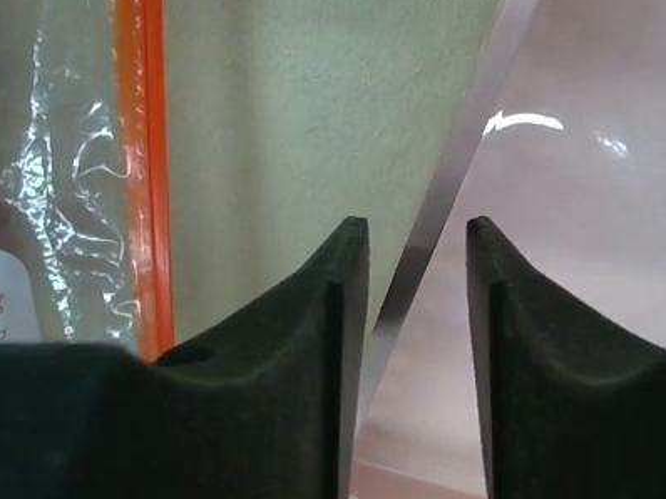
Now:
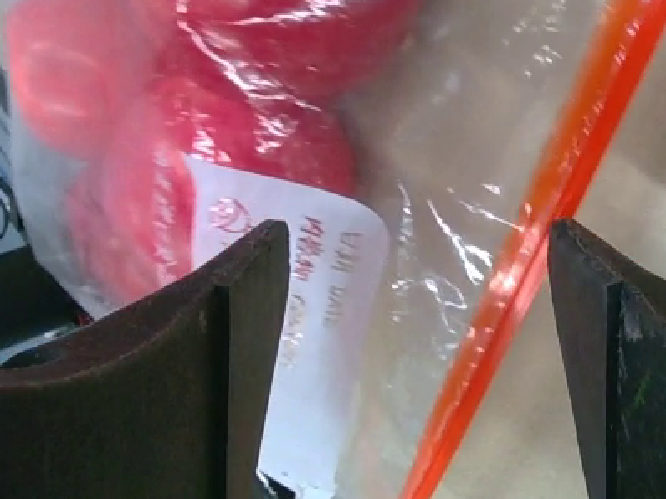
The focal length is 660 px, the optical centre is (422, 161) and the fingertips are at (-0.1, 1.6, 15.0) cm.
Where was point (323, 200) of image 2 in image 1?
out of view
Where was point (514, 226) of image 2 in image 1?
[124, 199]
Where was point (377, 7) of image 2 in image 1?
out of view
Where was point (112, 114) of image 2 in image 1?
out of view
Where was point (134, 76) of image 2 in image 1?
out of view
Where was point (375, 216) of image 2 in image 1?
out of view
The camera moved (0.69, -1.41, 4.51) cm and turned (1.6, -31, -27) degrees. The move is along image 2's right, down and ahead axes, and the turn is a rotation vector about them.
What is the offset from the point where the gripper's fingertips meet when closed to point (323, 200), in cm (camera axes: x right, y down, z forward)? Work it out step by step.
Match in image 1: out of view, so can't triangulate
Estimated depth ~ 16.3 cm
Right of the camera = (x - centre x) * depth / focal length = (323 - 422) * 16.3 / 660 = -2.4 cm
Down from the camera = (y - centre y) * depth / focal length = (200 - 161) * 16.3 / 660 = 1.0 cm
Offset = (right, down, depth) - fingertips = (-2.4, 1.0, 16.3) - (-0.1, 1.6, 15.0) = (-2.3, -0.6, 1.3) cm
Between the fingers? maybe
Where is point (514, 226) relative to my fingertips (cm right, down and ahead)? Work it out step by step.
Match in image 1: (124, 199)
Lens distortion: small
Without the rotation = (124, 199) rotated by (-1.6, 31, 27) degrees = (497, 165)
Parallax in y = 165 - 226 = -61 px
Pixels from centre = 165 - 161 = 4 px
Depth = (focal length * move down - pixels from centre * move ahead) / parallax = (660 * (-1.41) - 4 * 4.51) / (-61) = (-930.6 - 18.04) / (-61) = -948.64 / (-61) = 15.6 cm
Right of the camera = (x - centre x) * depth / focal length = (514 - 422) * 15.6 / 660 = 2.2 cm
Down from the camera = (y - centre y) * depth / focal length = (226 - 161) * 15.6 / 660 = 1.5 cm
Offset = (right, down, depth) - fingertips = (2.2, 1.5, 15.6) - (-0.1, 1.6, 15.0) = (2.3, -0.1, 0.6) cm
Between the fingers? maybe
